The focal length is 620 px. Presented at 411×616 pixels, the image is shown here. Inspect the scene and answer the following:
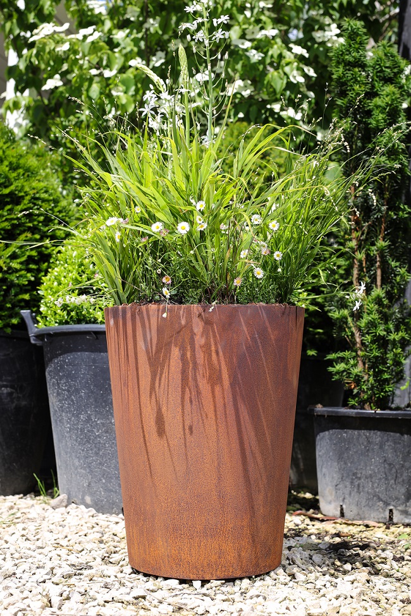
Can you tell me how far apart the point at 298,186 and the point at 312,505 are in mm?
1674

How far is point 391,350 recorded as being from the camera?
272cm

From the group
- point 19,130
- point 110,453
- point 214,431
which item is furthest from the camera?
point 19,130

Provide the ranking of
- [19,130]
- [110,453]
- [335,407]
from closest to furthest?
[110,453]
[335,407]
[19,130]

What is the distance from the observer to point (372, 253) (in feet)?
9.10

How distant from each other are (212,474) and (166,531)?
0.22 m

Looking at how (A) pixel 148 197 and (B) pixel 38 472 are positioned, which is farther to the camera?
(B) pixel 38 472

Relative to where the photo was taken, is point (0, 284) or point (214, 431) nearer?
point (214, 431)

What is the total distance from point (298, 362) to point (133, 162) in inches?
31.5

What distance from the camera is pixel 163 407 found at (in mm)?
1756

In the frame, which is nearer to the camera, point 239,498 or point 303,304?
point 239,498

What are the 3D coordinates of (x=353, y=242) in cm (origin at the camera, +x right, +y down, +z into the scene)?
(67, -30, 281)

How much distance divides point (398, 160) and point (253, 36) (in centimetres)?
182

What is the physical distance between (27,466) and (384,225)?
2030 mm

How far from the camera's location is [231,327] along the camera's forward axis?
175cm

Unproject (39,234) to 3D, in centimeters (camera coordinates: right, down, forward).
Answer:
(-85, -37, 315)

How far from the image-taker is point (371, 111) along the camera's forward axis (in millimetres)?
2863

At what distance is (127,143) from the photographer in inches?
78.4

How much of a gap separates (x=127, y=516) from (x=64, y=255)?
1.49 metres

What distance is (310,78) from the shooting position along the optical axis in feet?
14.6

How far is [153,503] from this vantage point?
5.89 ft

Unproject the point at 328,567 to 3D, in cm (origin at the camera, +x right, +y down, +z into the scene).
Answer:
(39, 82, 196)

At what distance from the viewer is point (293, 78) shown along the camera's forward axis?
3834mm
